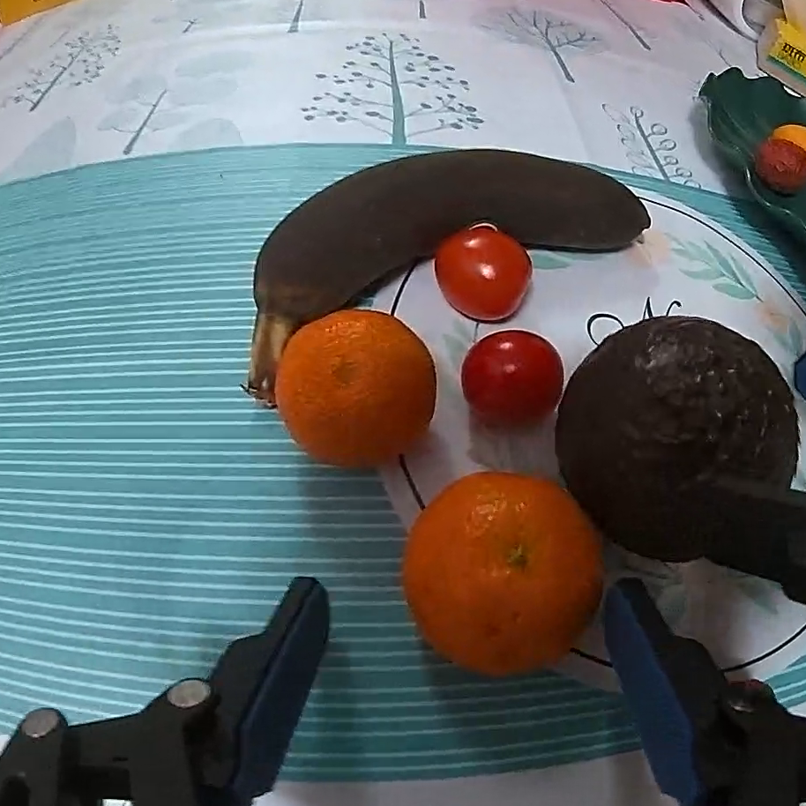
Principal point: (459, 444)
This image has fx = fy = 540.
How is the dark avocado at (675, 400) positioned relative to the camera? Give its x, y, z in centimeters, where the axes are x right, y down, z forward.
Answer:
(4.4, -1.0, 10.4)
